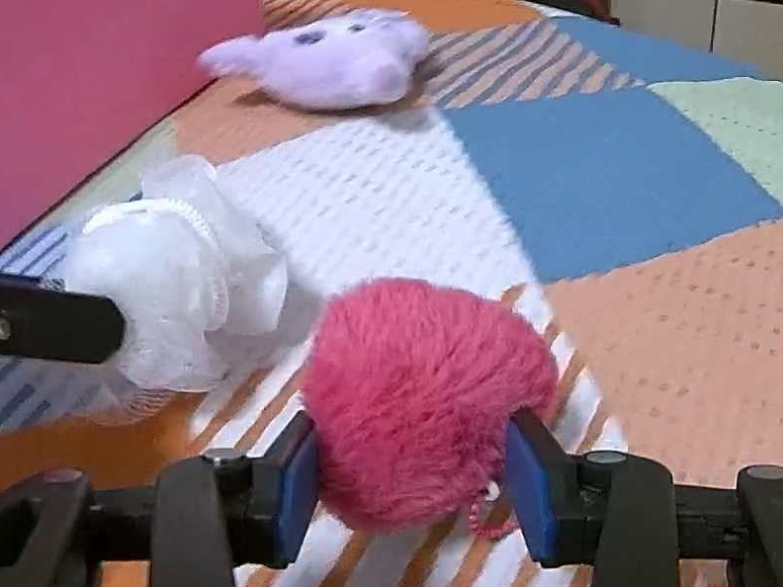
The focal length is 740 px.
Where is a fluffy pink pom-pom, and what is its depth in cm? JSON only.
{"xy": [422, 403], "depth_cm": 13.9}
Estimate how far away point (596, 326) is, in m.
0.240
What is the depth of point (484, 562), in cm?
17.6
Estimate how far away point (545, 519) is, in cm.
9.9
